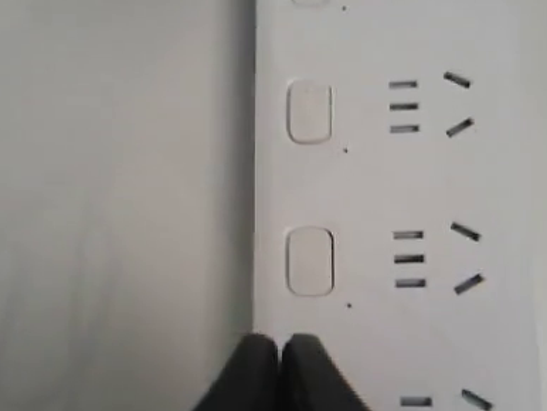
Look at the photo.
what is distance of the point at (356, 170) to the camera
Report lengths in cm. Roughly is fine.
18

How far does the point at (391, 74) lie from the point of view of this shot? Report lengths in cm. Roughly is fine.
19

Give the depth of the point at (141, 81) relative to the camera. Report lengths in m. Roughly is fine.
0.23

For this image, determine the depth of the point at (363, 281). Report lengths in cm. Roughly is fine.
17

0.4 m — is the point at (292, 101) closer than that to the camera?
yes

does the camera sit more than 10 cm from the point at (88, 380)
yes

